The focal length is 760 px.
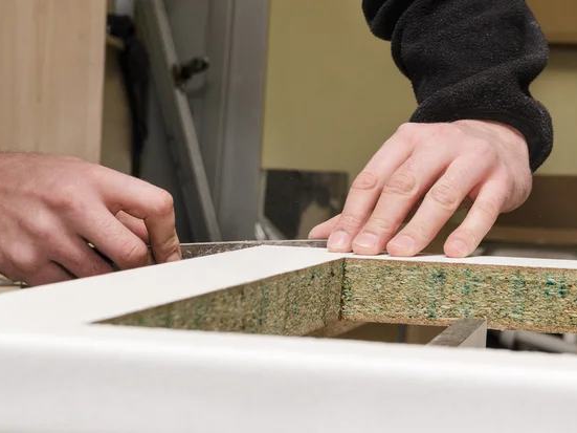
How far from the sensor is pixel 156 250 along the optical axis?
0.70 metres

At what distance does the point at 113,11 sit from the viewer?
2.66 metres

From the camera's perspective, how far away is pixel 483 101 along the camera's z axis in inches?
39.0

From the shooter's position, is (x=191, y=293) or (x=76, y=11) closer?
(x=191, y=293)

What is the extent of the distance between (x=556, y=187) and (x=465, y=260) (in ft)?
5.59

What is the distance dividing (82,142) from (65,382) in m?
1.76

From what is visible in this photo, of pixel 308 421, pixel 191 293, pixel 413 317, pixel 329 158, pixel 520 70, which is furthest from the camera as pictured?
pixel 329 158

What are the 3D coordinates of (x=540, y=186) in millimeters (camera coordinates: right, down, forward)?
(737, -89, 2215)

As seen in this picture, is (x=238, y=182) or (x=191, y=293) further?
(x=238, y=182)

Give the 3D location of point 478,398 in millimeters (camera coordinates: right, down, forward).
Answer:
(53, 51, 211)

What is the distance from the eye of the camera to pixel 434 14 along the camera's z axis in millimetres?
1140

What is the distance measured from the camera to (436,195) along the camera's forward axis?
780mm

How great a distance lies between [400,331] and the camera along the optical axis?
3.74ft

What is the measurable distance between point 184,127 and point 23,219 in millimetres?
1889

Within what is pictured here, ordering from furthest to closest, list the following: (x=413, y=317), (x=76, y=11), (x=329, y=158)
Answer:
(x=329, y=158) → (x=76, y=11) → (x=413, y=317)

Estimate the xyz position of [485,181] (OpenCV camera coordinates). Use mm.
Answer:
(220, -39, 849)

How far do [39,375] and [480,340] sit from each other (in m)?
0.37

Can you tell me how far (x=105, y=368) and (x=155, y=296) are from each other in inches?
4.3

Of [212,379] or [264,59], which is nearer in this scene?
[212,379]

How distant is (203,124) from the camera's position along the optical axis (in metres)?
2.69

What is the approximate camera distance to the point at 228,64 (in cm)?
261

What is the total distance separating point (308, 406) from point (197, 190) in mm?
2444

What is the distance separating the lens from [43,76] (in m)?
1.92
